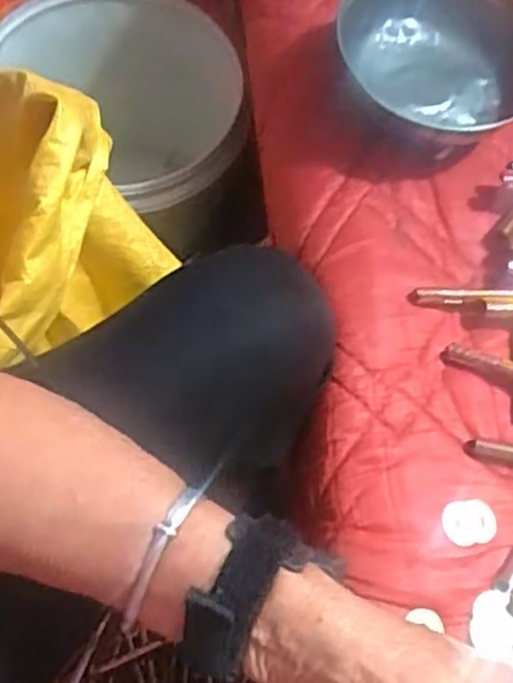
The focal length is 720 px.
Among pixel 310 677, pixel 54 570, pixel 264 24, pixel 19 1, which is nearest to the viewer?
pixel 310 677

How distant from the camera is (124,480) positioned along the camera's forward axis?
1.028 feet

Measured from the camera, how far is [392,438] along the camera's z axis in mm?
407

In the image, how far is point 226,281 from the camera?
0.389 metres

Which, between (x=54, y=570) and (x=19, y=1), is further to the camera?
(x=19, y=1)

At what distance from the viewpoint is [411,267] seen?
45.3 cm

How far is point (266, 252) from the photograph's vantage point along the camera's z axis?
0.391m

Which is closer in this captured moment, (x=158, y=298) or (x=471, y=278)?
(x=158, y=298)

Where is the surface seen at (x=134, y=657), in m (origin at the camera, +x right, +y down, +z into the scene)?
(-0.118, 0.305, 0.709)

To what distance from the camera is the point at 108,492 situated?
0.309 meters

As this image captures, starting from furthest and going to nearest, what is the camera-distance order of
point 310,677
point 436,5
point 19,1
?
point 19,1
point 436,5
point 310,677

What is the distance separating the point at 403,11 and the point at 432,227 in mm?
167

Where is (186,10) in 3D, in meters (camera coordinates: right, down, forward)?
(-0.077, -0.367, 0.795)

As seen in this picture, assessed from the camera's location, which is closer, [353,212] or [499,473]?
[499,473]

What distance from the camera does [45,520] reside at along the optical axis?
30.5 cm

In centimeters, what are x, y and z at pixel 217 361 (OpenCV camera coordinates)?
(-2.2, 1.1, 40.9)

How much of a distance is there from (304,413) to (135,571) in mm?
144

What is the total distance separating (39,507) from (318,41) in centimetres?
37.9

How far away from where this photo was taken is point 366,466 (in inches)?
15.68

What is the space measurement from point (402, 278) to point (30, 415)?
0.238 meters

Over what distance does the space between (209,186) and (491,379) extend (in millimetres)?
383

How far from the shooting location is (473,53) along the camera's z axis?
1.661ft

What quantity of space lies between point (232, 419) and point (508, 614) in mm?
179
